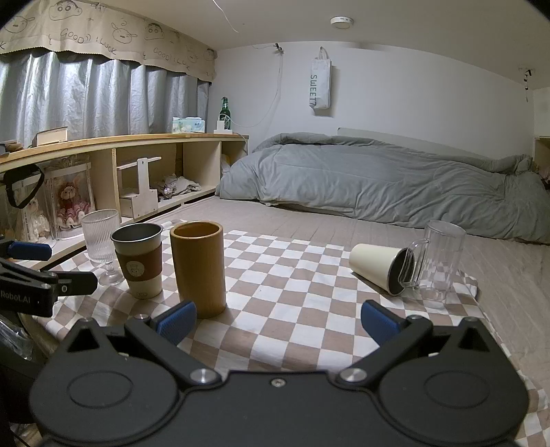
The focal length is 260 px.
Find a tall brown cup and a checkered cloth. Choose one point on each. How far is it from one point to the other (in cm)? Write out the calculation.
Tall brown cup: at (197, 242), depth ≈ 29.6 cm
Checkered cloth: at (295, 295), depth ≈ 40.1 cm
Offset in the image plane ≈ 14.8 cm
Depth offset = 40.1 - 29.6 = 10.5 cm
Distance = √(offset in the image plane² + depth offset²) = √(14.8² + 10.5²) = 18.1 cm
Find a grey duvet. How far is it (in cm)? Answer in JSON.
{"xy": [363, 179], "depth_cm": 111.0}
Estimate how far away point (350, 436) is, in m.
0.037
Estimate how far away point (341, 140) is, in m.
1.330
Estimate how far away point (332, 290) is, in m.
0.419
